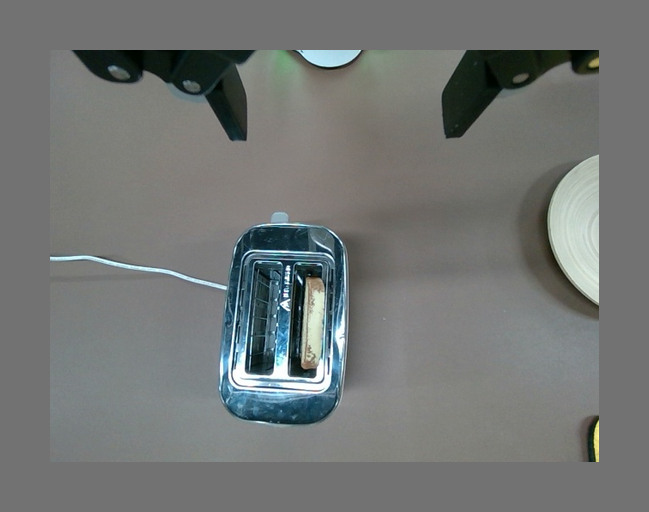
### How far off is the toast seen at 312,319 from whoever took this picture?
41.8 cm

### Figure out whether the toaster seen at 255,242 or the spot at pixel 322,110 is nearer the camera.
the toaster seen at 255,242

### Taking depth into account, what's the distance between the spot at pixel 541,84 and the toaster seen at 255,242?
67.7 cm

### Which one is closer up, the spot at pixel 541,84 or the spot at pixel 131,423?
the spot at pixel 131,423

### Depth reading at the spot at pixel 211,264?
61.6 cm

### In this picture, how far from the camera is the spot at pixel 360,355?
57.0 cm

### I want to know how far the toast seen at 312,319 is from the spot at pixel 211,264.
28.4 cm

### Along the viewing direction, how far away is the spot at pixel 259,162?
66.0 cm

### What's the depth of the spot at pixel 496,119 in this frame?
66.1 cm

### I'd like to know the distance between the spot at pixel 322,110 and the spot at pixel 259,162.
17.0 cm

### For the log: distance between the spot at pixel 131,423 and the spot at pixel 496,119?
88.2 cm

